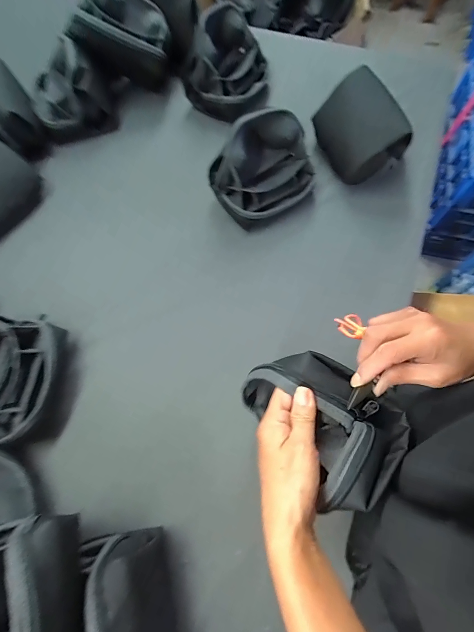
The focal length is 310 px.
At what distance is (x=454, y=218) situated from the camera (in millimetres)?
1148

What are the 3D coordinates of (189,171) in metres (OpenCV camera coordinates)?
(-0.110, -0.337, 0.712)

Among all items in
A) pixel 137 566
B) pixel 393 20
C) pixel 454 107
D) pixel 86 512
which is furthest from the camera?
pixel 393 20

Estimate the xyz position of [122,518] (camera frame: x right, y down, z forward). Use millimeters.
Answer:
(-161, 285, 429)

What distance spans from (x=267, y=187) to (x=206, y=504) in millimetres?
523

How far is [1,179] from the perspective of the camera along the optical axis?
1.800 ft

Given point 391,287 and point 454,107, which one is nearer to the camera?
point 391,287

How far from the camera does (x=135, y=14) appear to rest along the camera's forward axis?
2.240 feet

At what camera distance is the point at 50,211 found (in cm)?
62.0

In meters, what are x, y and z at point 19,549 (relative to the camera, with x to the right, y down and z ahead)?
(-0.188, 0.202, 0.264)

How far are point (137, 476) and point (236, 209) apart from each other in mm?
456

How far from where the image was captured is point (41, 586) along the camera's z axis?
0.817 feet

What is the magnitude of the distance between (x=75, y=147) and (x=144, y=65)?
0.764 ft

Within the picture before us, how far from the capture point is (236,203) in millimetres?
539

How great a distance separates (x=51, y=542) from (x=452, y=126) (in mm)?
1488

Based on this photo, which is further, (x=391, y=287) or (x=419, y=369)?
(x=391, y=287)

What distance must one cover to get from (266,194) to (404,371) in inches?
14.61

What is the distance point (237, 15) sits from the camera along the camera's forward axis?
2.121 ft

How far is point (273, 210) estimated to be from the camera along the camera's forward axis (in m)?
0.516

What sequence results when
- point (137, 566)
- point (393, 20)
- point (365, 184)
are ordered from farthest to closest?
point (393, 20) → point (365, 184) → point (137, 566)

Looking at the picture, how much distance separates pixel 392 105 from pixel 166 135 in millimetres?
470

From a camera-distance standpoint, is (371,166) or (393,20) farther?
(393,20)

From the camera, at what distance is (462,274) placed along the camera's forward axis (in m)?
1.158
